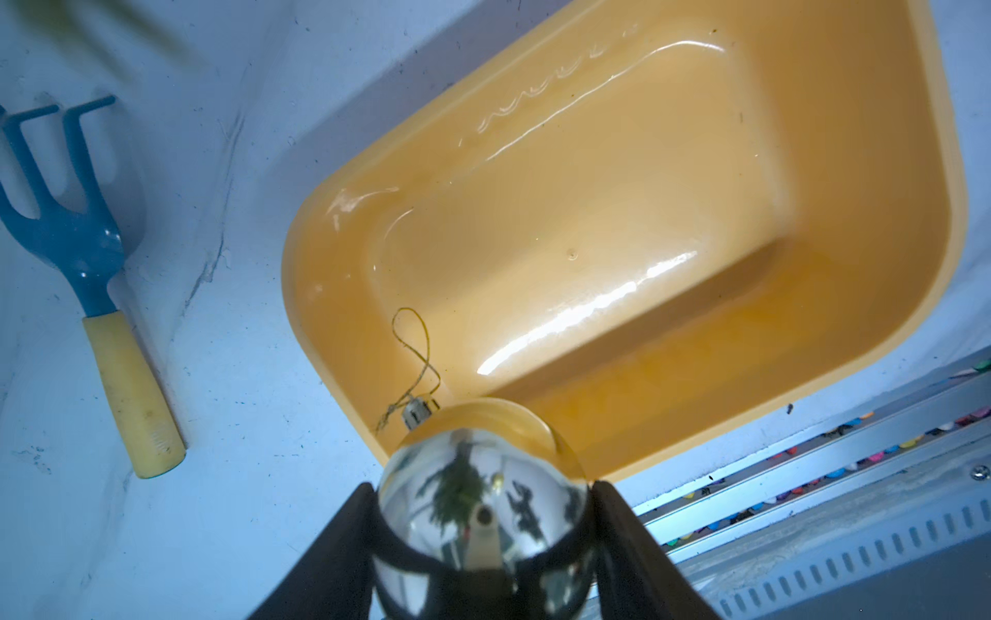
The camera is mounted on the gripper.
The distance between the lens and the yellow handle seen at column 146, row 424 is 21.6 centimetres.
With respect to the gripper tips, the lateral displacement of the yellow handle is 21.3 centimetres to the left.
